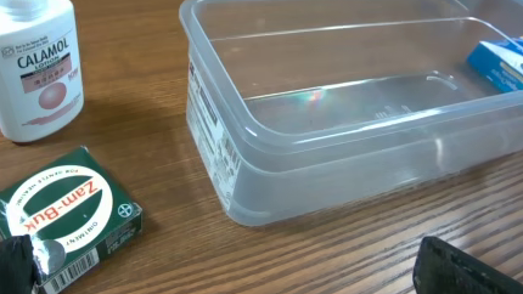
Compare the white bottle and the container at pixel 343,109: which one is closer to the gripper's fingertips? white bottle
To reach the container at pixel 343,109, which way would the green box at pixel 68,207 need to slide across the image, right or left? right
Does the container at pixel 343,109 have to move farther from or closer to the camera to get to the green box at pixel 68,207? closer
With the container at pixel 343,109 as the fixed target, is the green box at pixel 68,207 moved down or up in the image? up
